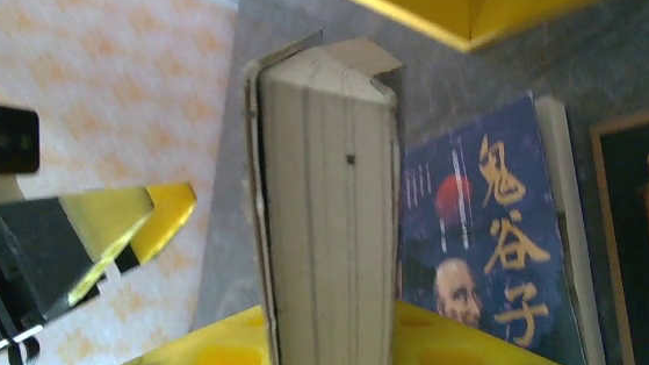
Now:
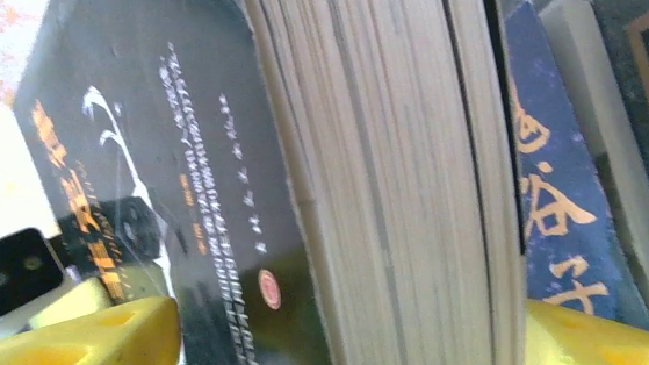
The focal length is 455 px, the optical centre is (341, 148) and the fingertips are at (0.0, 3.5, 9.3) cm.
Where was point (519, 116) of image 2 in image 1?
[501, 176]
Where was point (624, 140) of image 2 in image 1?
[574, 207]
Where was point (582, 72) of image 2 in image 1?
[555, 152]
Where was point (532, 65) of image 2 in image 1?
[522, 140]
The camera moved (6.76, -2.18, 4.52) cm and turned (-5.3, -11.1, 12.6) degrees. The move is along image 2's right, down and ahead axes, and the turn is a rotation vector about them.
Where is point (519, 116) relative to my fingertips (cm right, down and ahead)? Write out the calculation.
In image 1: (501, 176)
Lens distortion: small
Without the rotation = (501, 176) rotated by (5.3, 11.1, -12.6) degrees = (606, 85)
Shift in x = 606 − 519 = 87 px
Pixels from centre = 606 − 341 = 265 px
Depth = (focal length × move right − pixels from centre × move ahead) / shift = (455 × 6.76 − 265 × 4.52) / 87 = (3075.8 − 1197.8) / 87 = 1878 / 87 = 21.6 cm
Right of the camera = (x − centre x) × depth / focal length = (519 − 341) × 21.6 / 455 = 8.5 cm
Down from the camera = (y − centre y) × depth / focal length = (116 − 148) × 21.6 / 455 = -1.5 cm
From the fingertips = (right, down, depth) − fingertips = (8.5, -1.5, 21.6) − (0.0, 3.5, 9.3) = (8.5, -5.0, 12.3) cm
Is that point where the fingertips would close? no
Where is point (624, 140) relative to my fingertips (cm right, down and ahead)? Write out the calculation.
In image 1: (574, 207)
Lens distortion: small
Without the rotation = (574, 207) rotated by (5.3, 11.1, -12.6) degrees = (702, 100)
Shift in x = 702 − 624 = 78 px
Pixels from centre = 702 − 341 = 361 px
Depth = (focal length × move right − pixels from centre × move ahead) / shift = (455 × 6.76 − 361 × 4.52) / 78 = (3075.8 − 1631.72) / 78 = 1444.08 / 78 = 18.5 cm
Right of the camera = (x − centre x) × depth / focal length = (624 − 341) × 18.5 / 455 = 11.5 cm
Down from the camera = (y − centre y) × depth / focal length = (140 − 148) × 18.5 / 455 = -0.3 cm
From the fingertips = (right, down, depth) − fingertips = (11.5, -0.3, 18.5) − (0.0, 3.5, 9.3) = (11.5, -3.8, 9.2) cm
Is that point where the fingertips would close? no
